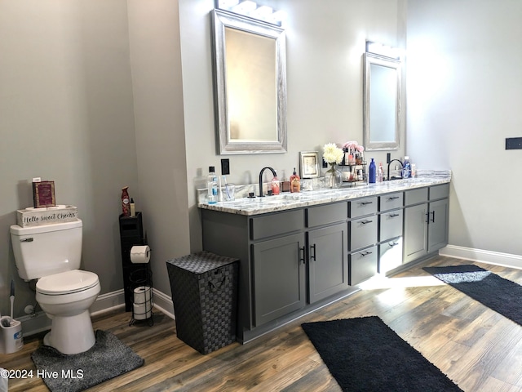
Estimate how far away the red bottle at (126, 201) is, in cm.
293.9
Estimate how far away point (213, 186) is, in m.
2.631
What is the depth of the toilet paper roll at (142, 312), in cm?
268.6
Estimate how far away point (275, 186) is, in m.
2.980
